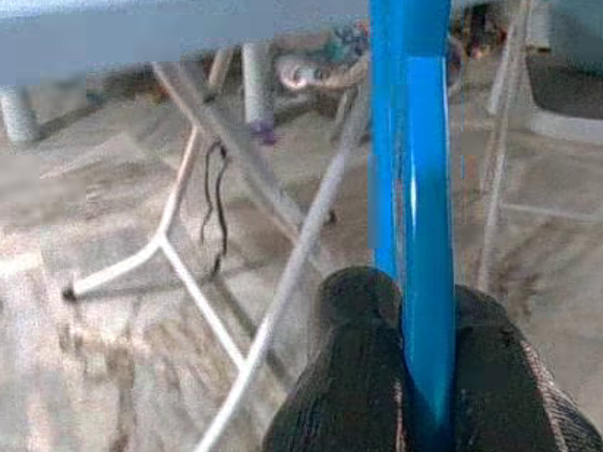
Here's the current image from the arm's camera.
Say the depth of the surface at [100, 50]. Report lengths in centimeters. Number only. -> 37
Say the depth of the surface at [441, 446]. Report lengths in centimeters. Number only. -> 6
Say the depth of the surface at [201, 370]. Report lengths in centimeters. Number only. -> 104
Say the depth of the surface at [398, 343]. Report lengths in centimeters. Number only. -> 7
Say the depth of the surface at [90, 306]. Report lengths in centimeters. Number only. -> 118
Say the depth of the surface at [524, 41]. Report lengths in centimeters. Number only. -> 114
